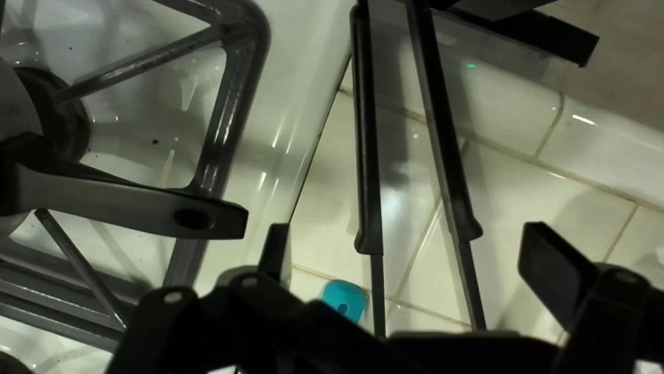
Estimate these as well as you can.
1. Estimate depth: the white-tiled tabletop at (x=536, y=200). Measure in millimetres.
260 mm.
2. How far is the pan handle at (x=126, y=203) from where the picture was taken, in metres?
0.19 m.
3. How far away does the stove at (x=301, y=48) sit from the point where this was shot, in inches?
9 in.
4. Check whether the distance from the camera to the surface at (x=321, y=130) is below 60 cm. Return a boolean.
True
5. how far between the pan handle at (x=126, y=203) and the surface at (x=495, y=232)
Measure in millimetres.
208 mm.
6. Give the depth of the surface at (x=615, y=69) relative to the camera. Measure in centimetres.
114 cm.
